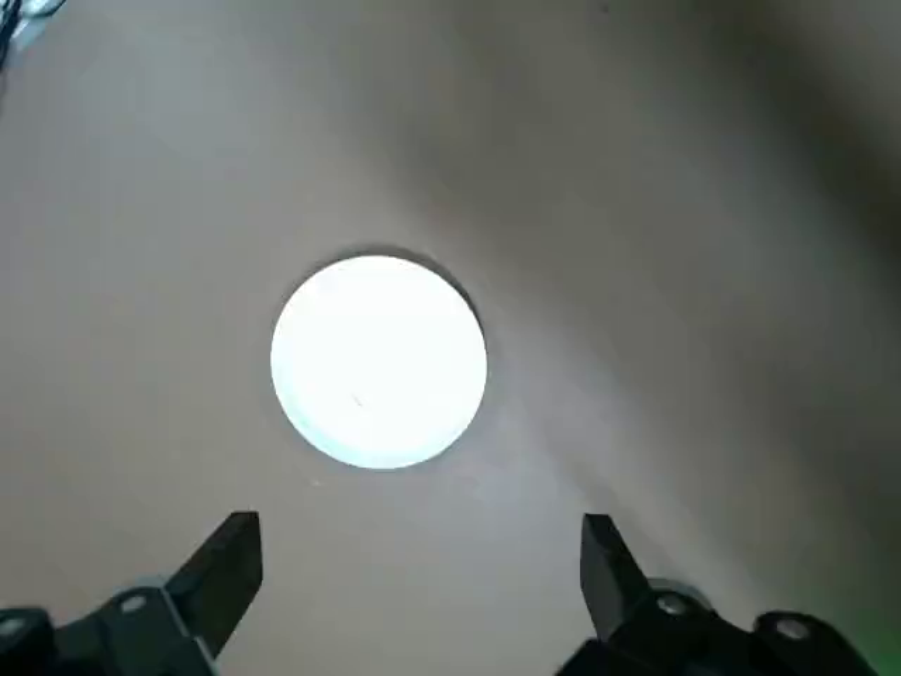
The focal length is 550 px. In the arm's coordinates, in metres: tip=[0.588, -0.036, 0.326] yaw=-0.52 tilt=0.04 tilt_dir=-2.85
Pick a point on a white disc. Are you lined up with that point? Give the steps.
White disc: at (380, 359)
Going straight down, the gripper lands at: (458, 348)
Error right in the image ≈ -0.069 m
Error up in the image ≈ -0.011 m
Image right, in the arm's axes = (cos(yaw), sin(yaw)) = (cos(-0.52), sin(-0.52)) = (0.868, -0.497)
Image up, in the arm's axes = (-sin(yaw), cos(yaw)) = (0.497, 0.868)
Move = error right · image right + error up · image up = -0.069 · (0.868, -0.497) + (-0.011) · (0.497, 0.868) = (-0.065, 0.025) m
Goal = tip + move = (0.588, -0.036) + (-0.065, 0.025) = (0.523, -0.011) m
Distance to move = √((-0.065)² + 0.025²) = 0.070 m
Lined up (within 0.02 m)? 0.070 ≥ 0.02, so no
